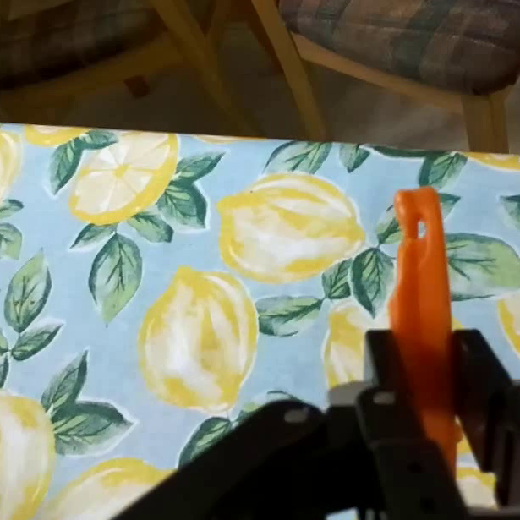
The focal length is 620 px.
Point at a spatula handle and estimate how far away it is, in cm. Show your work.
Location: (423, 282)
Opposite edges: (392, 334), (452, 330)
Size in the image = sqrt((452 - 392)^2 + (334 - 330)^2) = 60 px
Real size: about 1.6 cm
Depth = focal length * real size / size in the image = 620 * 1.6 / 60 = 16.5 cm
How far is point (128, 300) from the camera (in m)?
0.35
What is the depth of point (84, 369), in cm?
33.4
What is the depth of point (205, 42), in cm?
109.8
